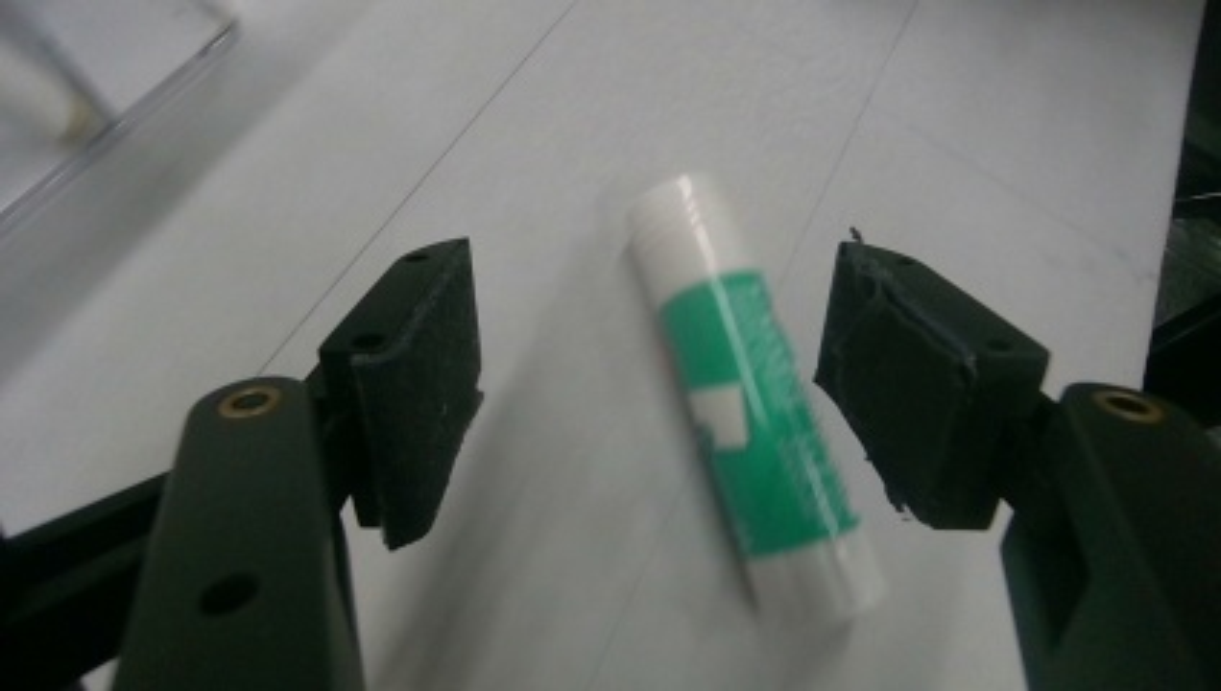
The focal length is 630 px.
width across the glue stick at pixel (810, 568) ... 0.022 meters
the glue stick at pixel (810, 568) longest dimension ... 0.099 meters
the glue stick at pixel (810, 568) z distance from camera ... 0.122 meters
